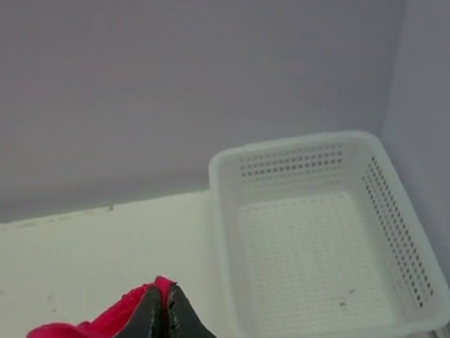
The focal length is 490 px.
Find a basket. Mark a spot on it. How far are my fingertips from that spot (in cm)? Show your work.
Where the fingertips would meet: at (165, 286), depth ≈ 14.9 cm
Basket: at (327, 257), depth ≈ 74.5 cm
Ahead = object depth - fingertip depth = 74.5 - 14.9 = 59.6 cm
Right of the fingertips ≈ 24.1 cm
Down from the fingertips ≈ 2.8 cm
Total distance = √(ahead² + right² + down²) = √(59.6² + 24.1² + 2.8²) = 64.3 cm
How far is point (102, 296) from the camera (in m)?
0.778
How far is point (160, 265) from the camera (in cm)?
79.6
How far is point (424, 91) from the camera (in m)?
0.661
